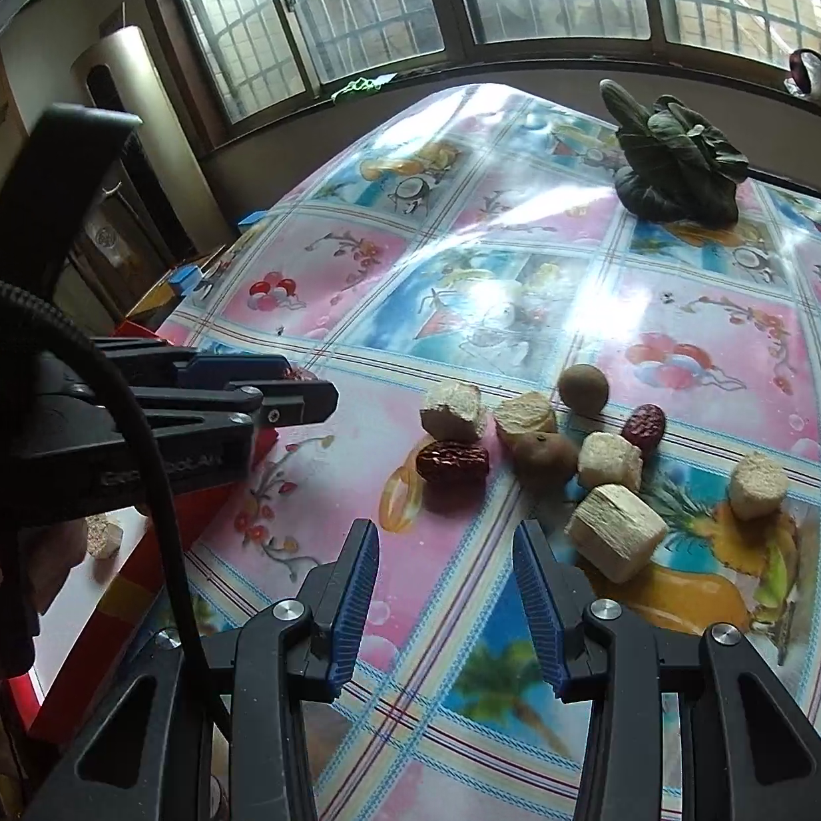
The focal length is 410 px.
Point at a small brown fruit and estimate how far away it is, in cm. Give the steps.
Pixel: (582, 383)
Opposite edges: (559, 376), (607, 400)
Size in the image = sqrt((607 - 559)**2 + (400 - 376)**2) = 54 px
Real size ~ 2.3 cm
Depth = focal length * real size / size in the image = 410 * 2.3 / 54 = 17.5 cm
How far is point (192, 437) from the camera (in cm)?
8.9
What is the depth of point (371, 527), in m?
0.114
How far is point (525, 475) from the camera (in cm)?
15.3
